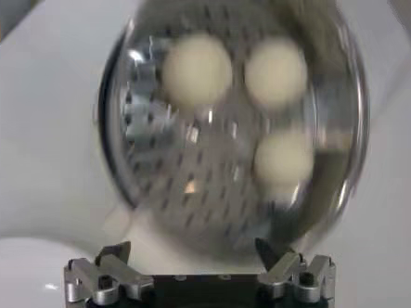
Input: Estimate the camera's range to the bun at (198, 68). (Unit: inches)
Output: 12.0 inches
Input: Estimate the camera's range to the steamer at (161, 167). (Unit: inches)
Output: 13.1 inches
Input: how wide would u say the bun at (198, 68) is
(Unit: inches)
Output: 2.9 inches
